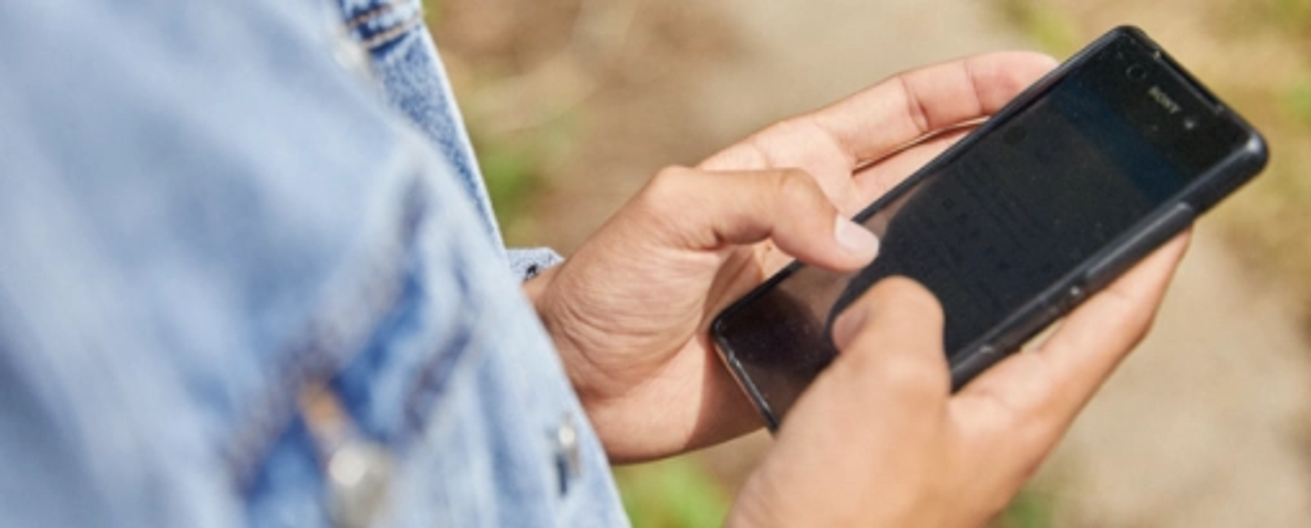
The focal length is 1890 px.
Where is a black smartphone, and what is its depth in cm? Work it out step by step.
Pixel: (1016, 217)
Edge pixels: (732, 372), (1222, 104)
Apparent span = sqrt((1222 - 732)^2 + (372 - 104)^2) = 559 px
Physical span: about 13.2 cm
Distance from the camera = focal length * physical span / apparent span = 1890 * 13.2 / 559 = 44.6 cm
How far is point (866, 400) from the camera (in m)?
0.374
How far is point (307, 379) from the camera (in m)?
0.289
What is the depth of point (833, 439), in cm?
37.5
